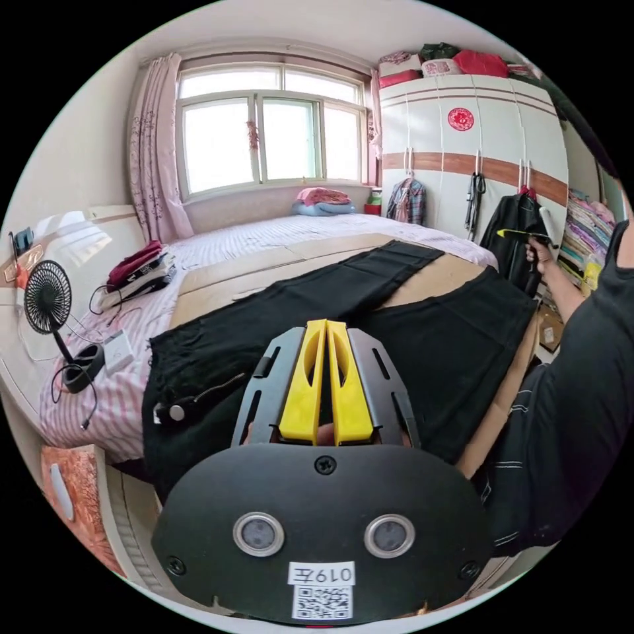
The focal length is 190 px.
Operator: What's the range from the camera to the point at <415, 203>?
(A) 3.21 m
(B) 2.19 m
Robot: (B)
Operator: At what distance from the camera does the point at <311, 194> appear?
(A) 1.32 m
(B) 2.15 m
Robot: (B)
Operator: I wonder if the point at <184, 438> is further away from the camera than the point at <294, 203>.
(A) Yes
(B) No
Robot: (B)
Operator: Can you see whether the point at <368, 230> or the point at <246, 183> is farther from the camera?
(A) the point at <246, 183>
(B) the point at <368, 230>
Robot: (A)
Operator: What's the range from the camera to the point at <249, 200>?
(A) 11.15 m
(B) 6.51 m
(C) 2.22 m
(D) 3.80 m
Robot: (C)
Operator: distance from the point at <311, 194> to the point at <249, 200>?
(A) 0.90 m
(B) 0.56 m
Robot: (A)
